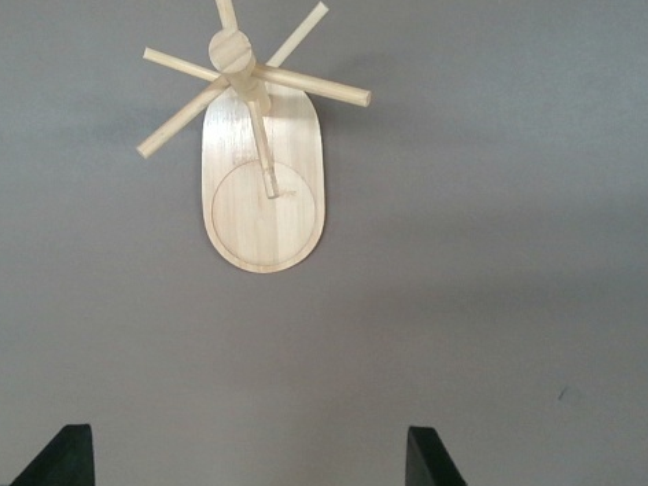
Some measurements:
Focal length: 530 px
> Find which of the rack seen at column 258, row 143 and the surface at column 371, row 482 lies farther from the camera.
the surface at column 371, row 482
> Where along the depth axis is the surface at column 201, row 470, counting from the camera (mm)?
652 mm
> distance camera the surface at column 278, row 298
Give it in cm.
62.5 cm
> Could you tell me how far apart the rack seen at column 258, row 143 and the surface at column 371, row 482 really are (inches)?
18.2 in
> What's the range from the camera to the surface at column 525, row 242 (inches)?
24.9 in
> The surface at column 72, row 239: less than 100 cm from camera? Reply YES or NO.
YES
